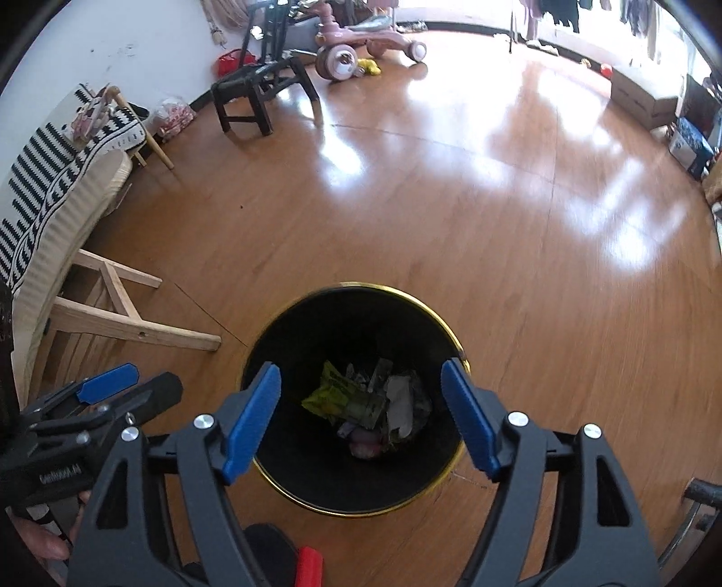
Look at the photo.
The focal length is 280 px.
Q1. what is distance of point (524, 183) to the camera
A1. around 65.0 cm

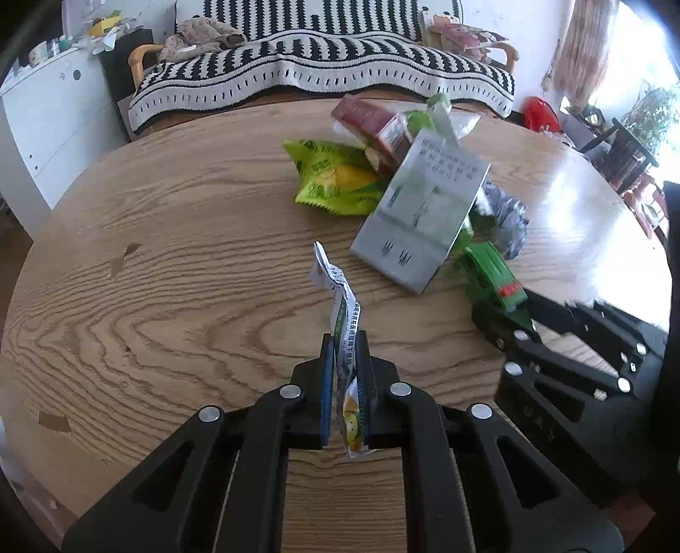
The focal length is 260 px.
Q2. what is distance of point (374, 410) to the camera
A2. around 7.0 cm

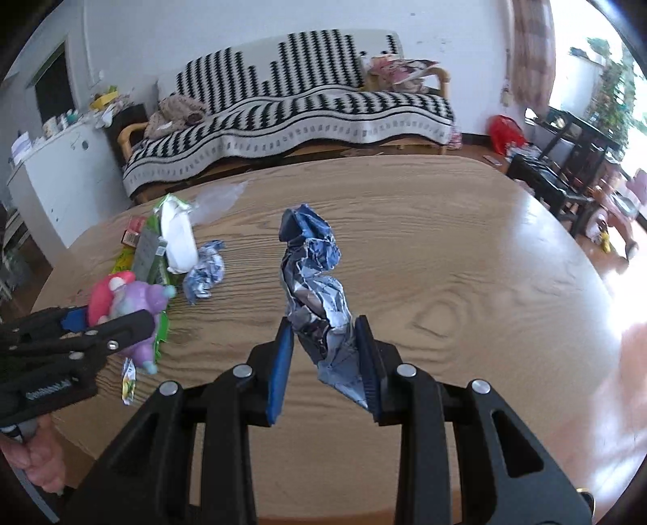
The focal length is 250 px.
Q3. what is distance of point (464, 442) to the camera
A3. around 5.3 cm

